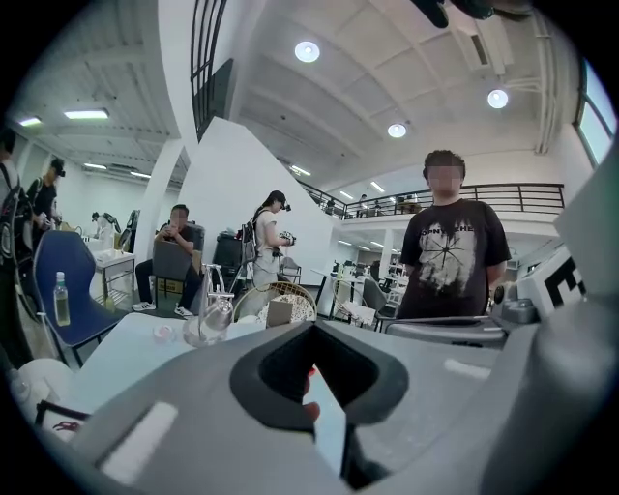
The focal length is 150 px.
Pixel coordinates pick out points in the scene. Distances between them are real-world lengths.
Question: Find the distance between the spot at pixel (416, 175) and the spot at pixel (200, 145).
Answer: 6.45 meters

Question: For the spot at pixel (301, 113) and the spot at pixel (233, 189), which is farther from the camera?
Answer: The spot at pixel (301, 113)

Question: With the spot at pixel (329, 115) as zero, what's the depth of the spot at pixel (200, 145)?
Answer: -1.61 meters

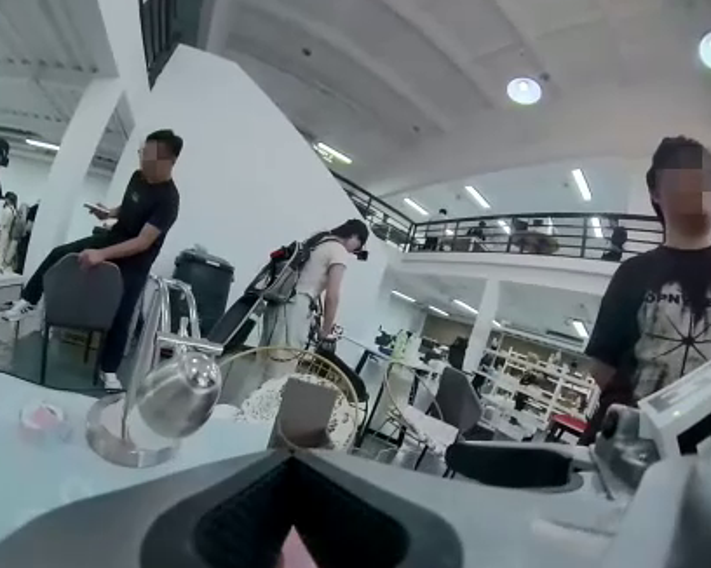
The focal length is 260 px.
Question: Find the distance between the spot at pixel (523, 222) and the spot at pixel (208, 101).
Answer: 5.30 meters

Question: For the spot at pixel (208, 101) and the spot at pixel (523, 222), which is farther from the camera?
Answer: The spot at pixel (523, 222)

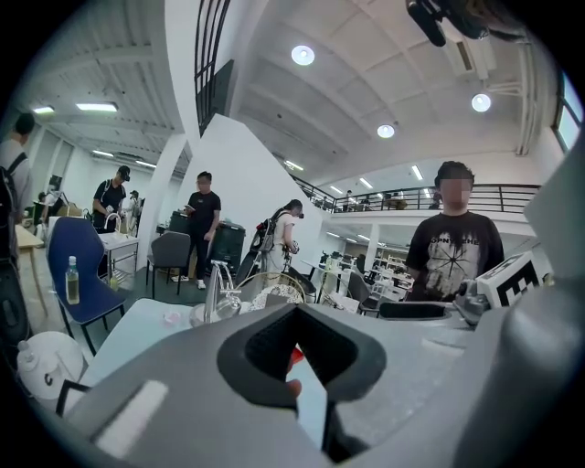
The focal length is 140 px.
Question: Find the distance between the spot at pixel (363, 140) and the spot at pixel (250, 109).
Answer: 4.53 meters

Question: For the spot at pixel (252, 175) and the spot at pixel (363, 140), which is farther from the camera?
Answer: The spot at pixel (363, 140)

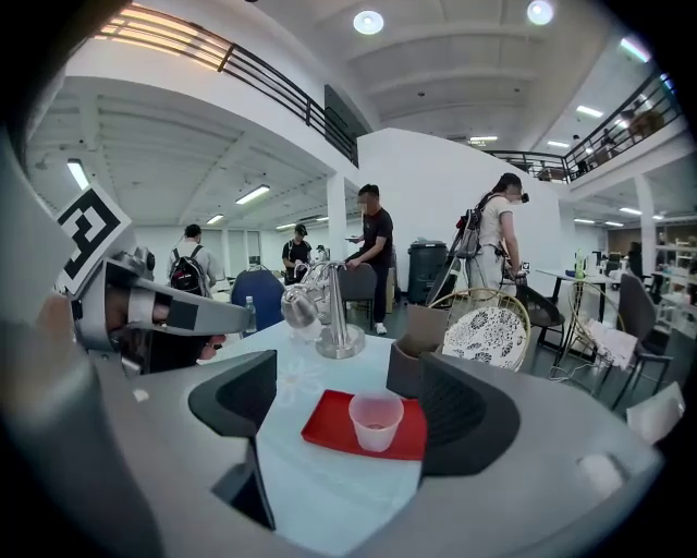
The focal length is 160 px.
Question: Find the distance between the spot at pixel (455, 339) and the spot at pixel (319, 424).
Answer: 0.72 meters

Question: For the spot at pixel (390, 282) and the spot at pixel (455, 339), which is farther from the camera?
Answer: The spot at pixel (390, 282)

